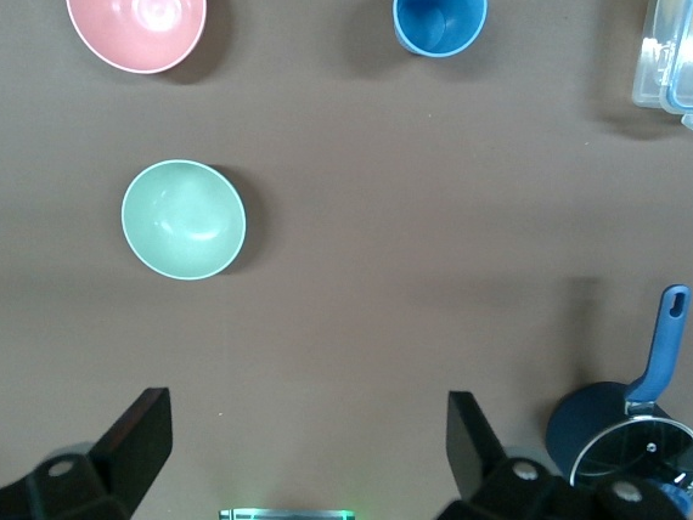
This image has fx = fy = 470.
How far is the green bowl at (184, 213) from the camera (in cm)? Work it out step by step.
Physical span ≈ 12.4 cm
Edge pixels: (122, 219), (244, 219)
Apparent span = 244 - 122 = 122 px
Distance from the camera = focal length × physical span / apparent span = 470 × 12.4 / 122 = 47.8 cm
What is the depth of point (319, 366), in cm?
54.8
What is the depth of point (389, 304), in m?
0.53
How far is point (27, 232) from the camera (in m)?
0.50
